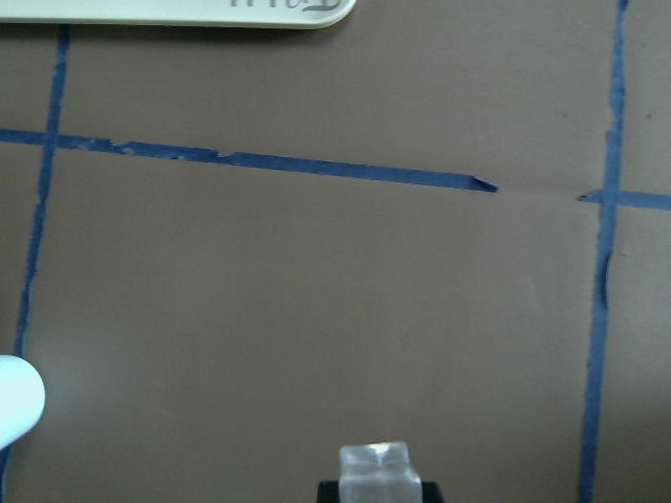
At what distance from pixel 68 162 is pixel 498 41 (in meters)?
0.318

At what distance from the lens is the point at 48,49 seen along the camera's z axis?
360mm

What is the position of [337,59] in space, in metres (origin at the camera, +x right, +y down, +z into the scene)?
(0.000, -0.135, 0.343)

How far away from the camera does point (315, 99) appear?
342 millimetres

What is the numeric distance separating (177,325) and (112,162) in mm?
127

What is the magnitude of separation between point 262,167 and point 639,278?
263mm

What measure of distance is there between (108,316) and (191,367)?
7.0 centimetres

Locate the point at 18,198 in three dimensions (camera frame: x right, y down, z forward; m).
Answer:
(-0.233, -0.038, 0.354)

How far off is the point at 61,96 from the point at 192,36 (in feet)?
0.352

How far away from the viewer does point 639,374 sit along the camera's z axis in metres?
0.314

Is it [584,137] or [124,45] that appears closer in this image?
[584,137]

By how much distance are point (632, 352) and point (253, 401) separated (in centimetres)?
25.3

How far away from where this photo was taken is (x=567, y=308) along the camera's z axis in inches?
12.60

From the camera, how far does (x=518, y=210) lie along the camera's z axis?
32.6 centimetres

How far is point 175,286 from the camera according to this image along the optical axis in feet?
1.119

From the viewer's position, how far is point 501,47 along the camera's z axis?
0.334 m

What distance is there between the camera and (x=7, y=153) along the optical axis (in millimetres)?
357

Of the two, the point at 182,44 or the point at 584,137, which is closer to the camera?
the point at 584,137

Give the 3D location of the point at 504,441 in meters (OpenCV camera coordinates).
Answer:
(0.110, 0.126, 0.318)

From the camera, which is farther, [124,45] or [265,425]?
[124,45]

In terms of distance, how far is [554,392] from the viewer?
0.317 meters
